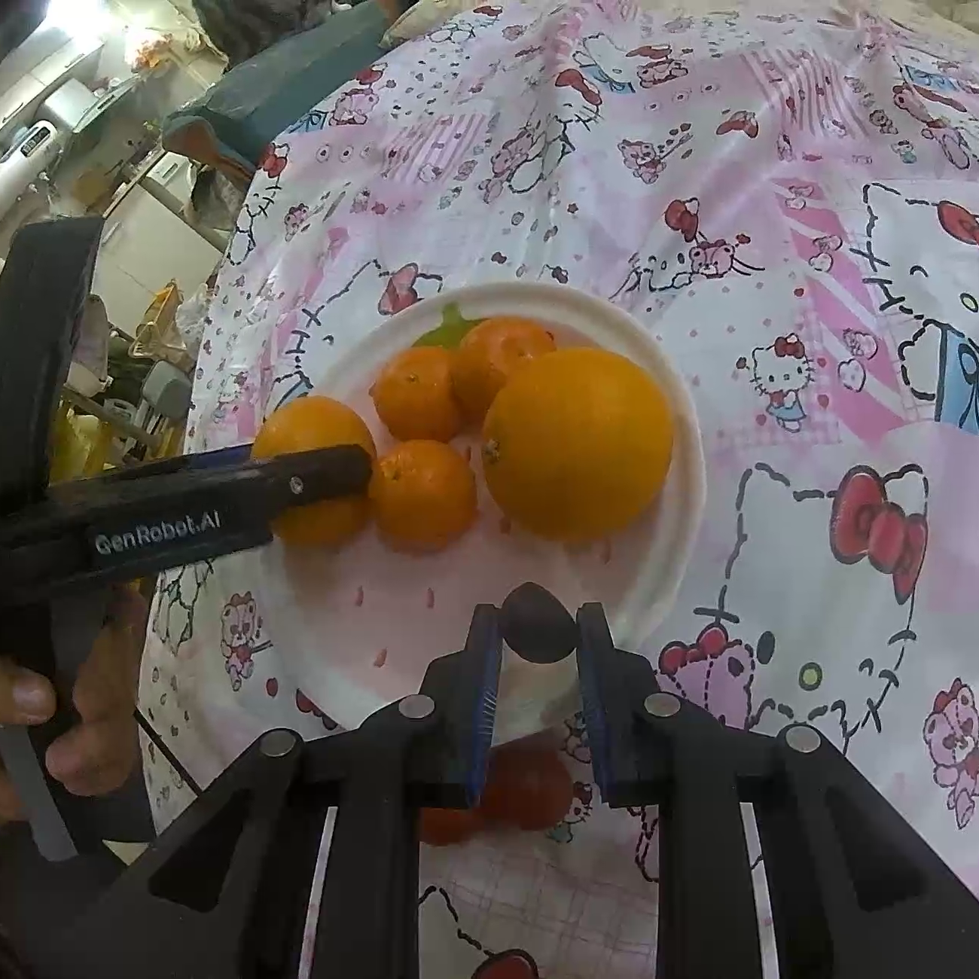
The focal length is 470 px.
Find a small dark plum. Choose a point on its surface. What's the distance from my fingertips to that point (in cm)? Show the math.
Where the fingertips would meet: at (541, 629), depth ≈ 12.9 cm
Small dark plum: at (540, 623), depth ≈ 12.2 cm
Ahead = object depth - fingertip depth = 12.2 - 12.9 = -0.7 cm
Right of the fingertips ≈ 0.0 cm
Down from the fingertips ≈ -0.4 cm
Total distance = sqrt(ahead^2 + right^2 + down^2) = sqrt((-0.7)^2 + 0.0^2 + (-0.4)^2) = 0.8 cm
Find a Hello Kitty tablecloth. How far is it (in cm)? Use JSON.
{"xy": [896, 528], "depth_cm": 10.6}
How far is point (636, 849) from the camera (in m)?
0.12
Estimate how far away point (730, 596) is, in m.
0.14
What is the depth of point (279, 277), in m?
0.29
